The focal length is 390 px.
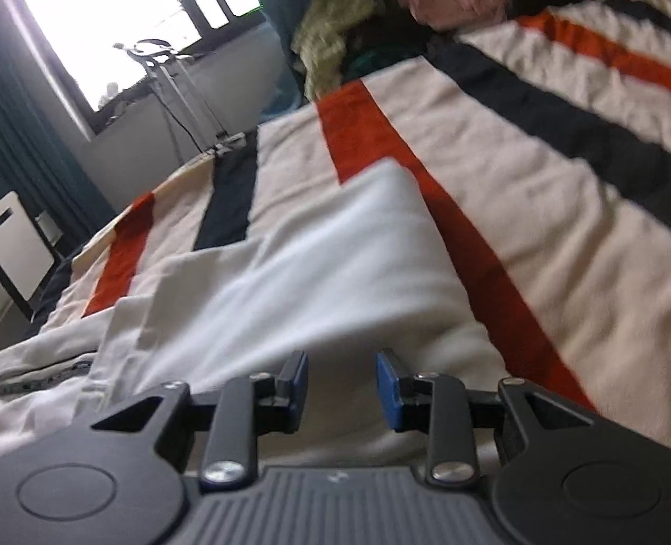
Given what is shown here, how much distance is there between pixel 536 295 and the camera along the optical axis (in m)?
0.204

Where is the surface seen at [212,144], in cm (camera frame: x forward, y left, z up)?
(164.2, 55.5, 57.5)

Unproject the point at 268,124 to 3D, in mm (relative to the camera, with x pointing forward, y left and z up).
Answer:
(688, 125, 274)

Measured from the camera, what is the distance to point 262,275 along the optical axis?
0.285m

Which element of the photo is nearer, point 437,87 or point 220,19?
point 437,87

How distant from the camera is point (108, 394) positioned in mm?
258

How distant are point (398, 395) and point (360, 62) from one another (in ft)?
4.232

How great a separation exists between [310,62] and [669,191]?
130.3 centimetres

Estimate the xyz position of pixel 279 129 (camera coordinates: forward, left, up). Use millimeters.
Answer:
(652, 98, 250)

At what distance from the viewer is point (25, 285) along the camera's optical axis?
1.164 meters

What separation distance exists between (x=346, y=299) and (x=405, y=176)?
13.6 cm

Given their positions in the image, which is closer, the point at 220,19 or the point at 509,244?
the point at 509,244

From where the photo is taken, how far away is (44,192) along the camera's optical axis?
5.328 feet

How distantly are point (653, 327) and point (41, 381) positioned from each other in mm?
564

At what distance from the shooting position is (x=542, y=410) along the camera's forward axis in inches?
3.06

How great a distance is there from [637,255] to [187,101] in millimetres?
1800

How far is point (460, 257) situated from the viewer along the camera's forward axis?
10.04 inches

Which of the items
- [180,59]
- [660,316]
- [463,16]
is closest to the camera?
[660,316]

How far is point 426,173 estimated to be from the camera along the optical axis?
0.360 m

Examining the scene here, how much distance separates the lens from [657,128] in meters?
0.259

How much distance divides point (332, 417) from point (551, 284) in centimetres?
14.3

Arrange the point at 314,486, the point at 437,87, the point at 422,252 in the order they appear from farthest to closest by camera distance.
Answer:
the point at 437,87 → the point at 422,252 → the point at 314,486
